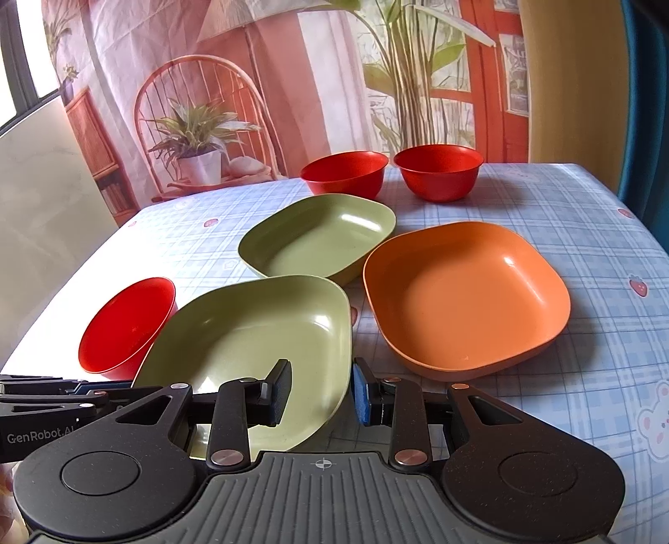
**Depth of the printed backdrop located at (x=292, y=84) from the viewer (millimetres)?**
509mm

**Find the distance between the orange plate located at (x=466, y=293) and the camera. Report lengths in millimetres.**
234mm

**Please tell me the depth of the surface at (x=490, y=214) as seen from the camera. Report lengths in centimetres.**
31.7cm

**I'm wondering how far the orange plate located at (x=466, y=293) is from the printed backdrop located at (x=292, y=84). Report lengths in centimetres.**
51.6cm

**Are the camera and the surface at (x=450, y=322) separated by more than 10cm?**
yes

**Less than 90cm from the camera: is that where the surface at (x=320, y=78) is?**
yes

